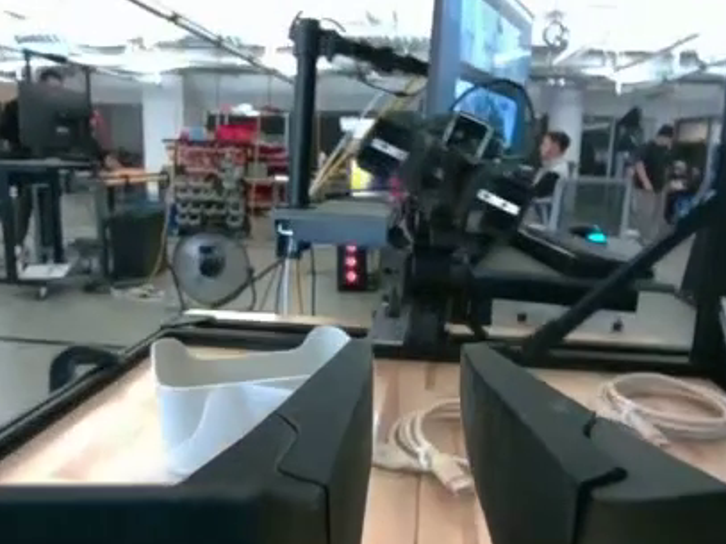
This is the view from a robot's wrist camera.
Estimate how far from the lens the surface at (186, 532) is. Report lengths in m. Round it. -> It's roughly 0.04 meters from the lens.
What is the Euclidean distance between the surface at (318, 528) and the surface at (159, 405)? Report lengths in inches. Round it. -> Somewhere around 18 inches.
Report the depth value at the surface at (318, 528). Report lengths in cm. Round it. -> 6 centimeters from the camera.
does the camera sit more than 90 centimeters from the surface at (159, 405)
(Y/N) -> N
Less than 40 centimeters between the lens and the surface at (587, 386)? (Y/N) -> N
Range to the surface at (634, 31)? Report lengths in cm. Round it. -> It's 445 centimeters away.
